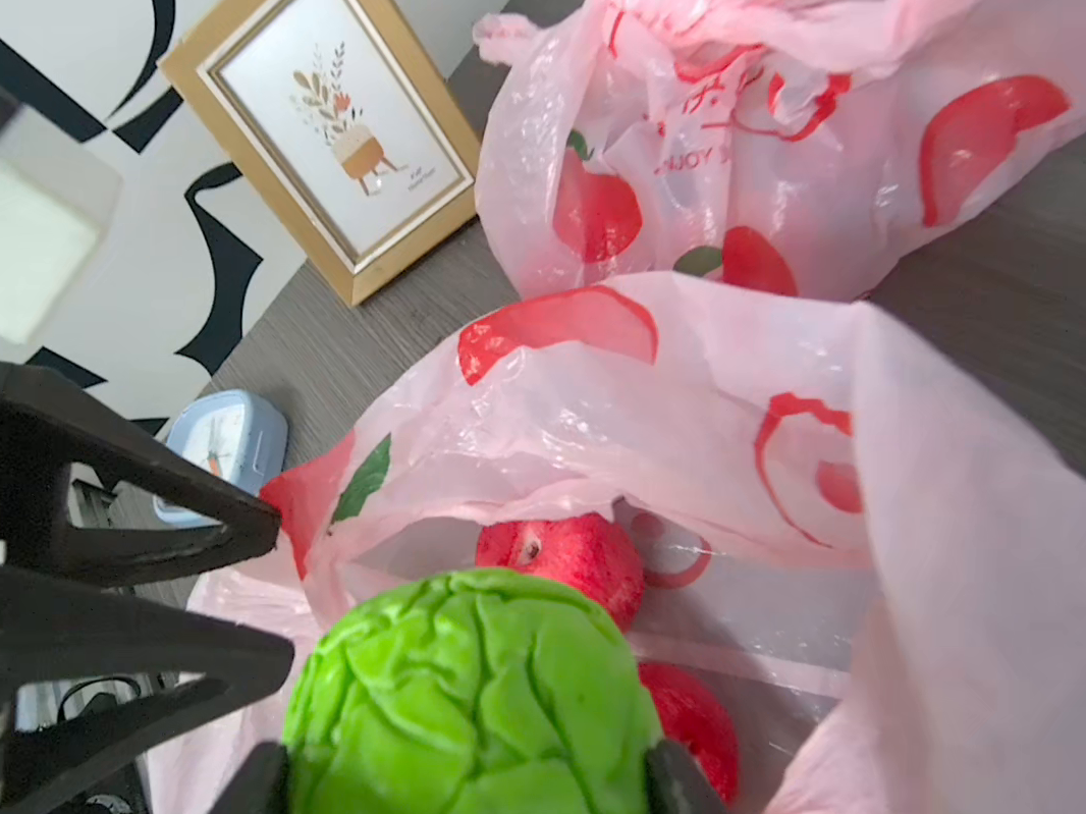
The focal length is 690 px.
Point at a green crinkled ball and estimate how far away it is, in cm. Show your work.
Location: (471, 723)
Opposite edges: (290, 779), (645, 779)
Apparent size = 645 - 290 = 355 px
Actual size: about 4.1 cm
Distance = focal length * actual size / apparent size = 690 * 4.1 / 355 = 8.0 cm
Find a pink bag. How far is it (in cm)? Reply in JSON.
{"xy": [824, 57], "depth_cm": 22.2}
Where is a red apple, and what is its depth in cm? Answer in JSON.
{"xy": [580, 549], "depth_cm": 24.6}
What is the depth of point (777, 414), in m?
0.157
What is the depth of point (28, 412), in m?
0.171
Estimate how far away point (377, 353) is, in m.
0.493
